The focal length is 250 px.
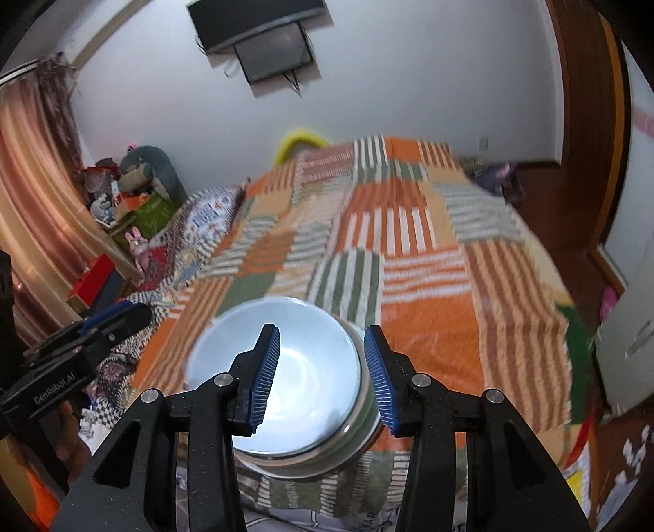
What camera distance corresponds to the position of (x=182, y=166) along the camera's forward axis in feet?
4.921

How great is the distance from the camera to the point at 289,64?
102.4 centimetres

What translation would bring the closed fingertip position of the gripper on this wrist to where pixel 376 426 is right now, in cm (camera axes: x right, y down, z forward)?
(4.6, 9.3, 5.2)

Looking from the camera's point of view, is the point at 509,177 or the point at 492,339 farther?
the point at 509,177

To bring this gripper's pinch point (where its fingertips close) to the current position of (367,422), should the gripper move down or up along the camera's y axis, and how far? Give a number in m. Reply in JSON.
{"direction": "down", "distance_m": 0.086}

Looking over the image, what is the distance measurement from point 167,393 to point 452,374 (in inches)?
16.05

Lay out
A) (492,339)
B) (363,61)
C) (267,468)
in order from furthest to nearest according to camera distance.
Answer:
(363,61)
(492,339)
(267,468)

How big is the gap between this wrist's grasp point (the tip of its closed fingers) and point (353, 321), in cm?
18.2

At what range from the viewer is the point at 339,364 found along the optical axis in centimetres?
20.3

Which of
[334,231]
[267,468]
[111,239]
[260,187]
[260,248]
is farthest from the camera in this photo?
[111,239]

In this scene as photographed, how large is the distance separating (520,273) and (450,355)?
161mm

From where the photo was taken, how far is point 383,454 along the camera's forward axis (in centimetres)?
17.6

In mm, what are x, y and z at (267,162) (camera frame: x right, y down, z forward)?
(-343, -720, 1528)

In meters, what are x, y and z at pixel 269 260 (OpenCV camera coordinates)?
(-0.097, -0.023, 0.479)

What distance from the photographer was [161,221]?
4.650 ft

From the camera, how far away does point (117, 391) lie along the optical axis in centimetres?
47.9

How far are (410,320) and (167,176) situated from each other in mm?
1739

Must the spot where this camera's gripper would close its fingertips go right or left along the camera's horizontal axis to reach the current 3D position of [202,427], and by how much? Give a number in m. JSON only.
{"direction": "left", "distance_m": 0.034}

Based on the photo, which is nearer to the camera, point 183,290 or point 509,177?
point 183,290

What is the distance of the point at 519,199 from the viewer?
1169mm

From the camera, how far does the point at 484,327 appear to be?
22.7 cm

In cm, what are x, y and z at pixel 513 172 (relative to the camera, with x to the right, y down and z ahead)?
(112.3, -58.0, 106.4)

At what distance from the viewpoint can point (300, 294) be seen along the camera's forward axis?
0.360 m

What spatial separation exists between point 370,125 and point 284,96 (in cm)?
54.9

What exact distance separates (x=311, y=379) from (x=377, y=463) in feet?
0.333

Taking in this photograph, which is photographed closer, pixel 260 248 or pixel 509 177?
pixel 260 248

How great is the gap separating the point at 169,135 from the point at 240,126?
0.546 metres
